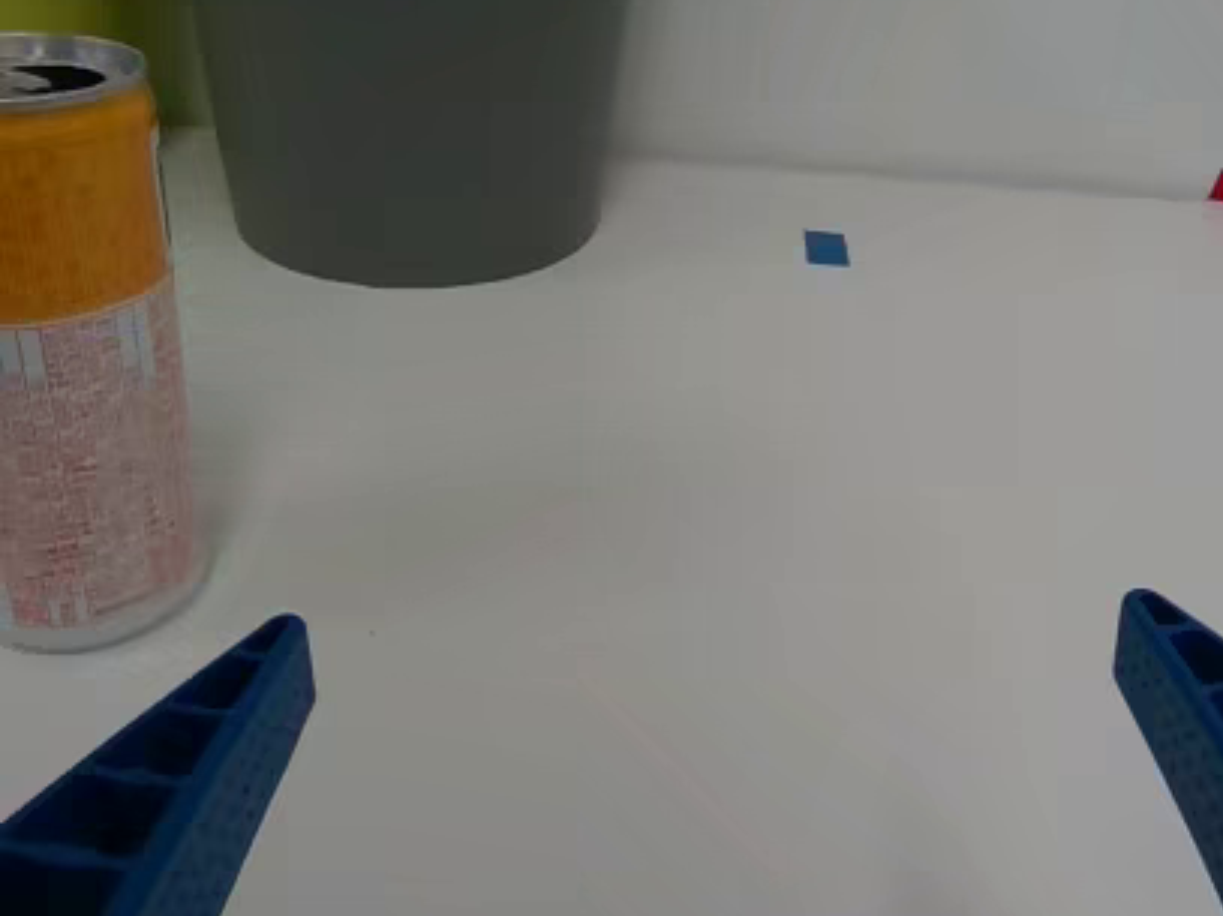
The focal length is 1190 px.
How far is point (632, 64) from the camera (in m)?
0.611
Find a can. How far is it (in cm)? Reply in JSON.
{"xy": [82, 343], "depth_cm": 24.0}
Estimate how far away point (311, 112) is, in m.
0.426
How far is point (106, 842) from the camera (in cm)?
11.7
